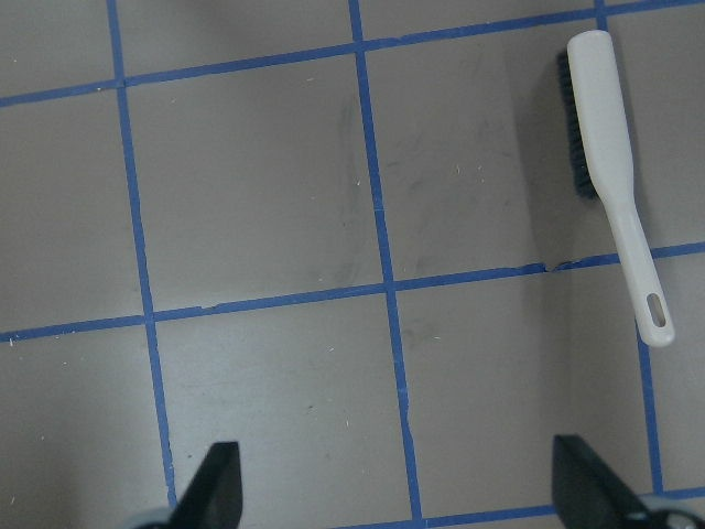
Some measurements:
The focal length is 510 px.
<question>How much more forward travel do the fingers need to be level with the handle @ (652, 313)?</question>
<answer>Estimated 25.7 cm.</answer>
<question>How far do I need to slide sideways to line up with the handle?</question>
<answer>Close to 22.8 cm to the right.</answer>
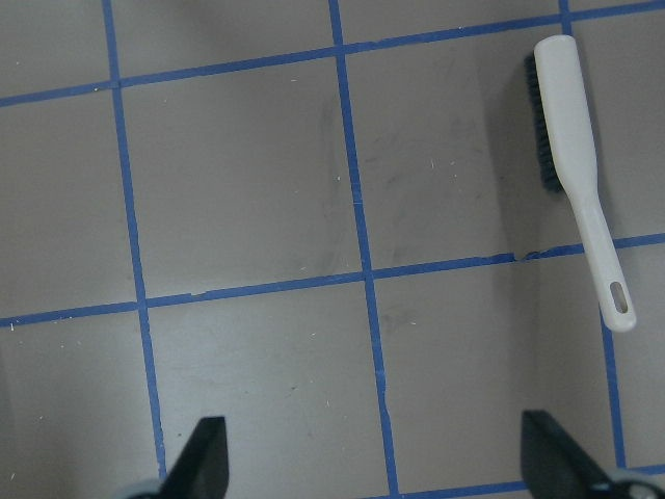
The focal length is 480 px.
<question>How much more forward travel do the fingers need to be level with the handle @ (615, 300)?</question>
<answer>Estimated 26.0 cm.</answer>
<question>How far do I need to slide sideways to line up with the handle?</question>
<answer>Close to 23.0 cm to the right.</answer>
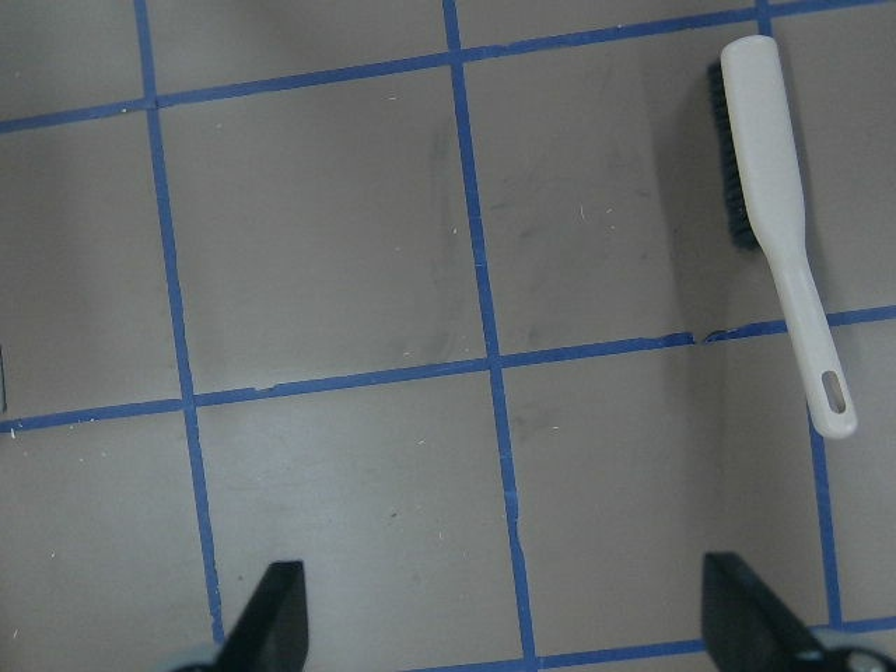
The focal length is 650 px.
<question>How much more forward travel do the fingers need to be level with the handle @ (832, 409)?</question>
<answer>Estimated 25.2 cm.</answer>
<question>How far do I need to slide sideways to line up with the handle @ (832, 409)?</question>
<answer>Close to 22.7 cm to the right.</answer>
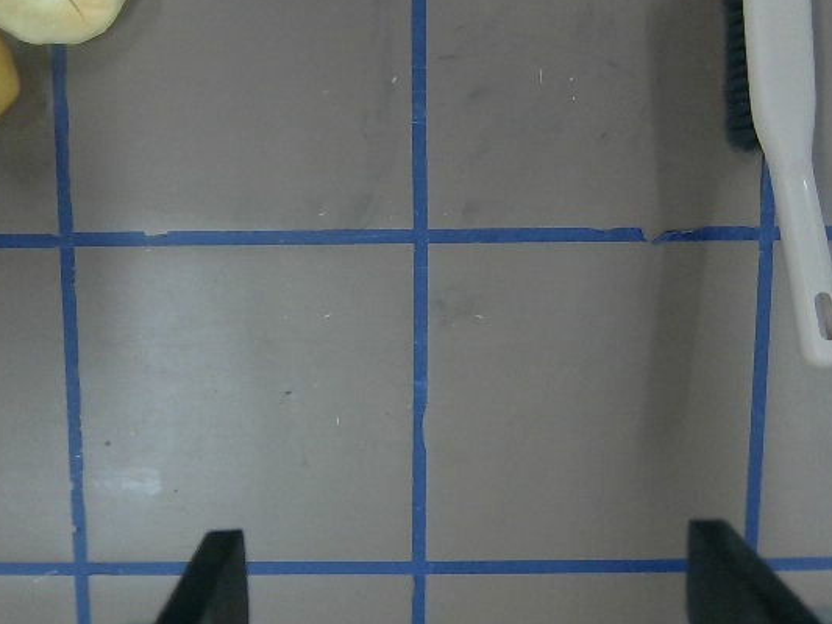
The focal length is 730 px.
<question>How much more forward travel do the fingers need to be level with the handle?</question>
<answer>Estimated 28.3 cm.</answer>
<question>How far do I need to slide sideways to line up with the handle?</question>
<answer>Close to 21.9 cm to the right.</answer>
